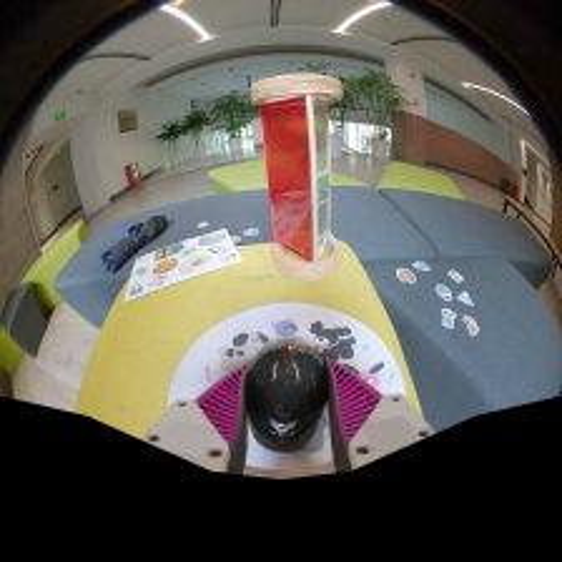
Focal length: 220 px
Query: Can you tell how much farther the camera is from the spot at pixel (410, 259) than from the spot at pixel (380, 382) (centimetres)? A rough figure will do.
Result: About 23 centimeters
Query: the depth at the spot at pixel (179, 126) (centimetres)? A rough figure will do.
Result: About 425 centimeters
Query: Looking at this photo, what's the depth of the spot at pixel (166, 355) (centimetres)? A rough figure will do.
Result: About 22 centimeters
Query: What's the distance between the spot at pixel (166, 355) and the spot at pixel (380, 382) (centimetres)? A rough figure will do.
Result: About 23 centimeters
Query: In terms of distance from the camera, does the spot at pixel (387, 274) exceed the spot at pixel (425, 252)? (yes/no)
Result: No
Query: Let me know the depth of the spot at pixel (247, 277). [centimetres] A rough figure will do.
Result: About 31 centimeters
